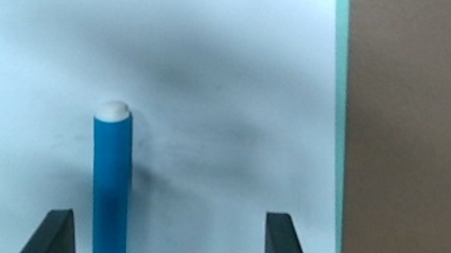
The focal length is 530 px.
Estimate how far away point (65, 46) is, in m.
0.23
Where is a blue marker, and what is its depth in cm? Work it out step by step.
Pixel: (113, 122)
Edge pixels: (94, 236), (126, 236)
Apparent size = 126 - 94 = 32 px
Real size ≈ 1.5 cm
Depth = focal length · real size / apparent size = 530 · 1.5 / 32 = 24.8 cm
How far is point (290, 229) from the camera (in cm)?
14.3
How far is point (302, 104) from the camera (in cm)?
23.7
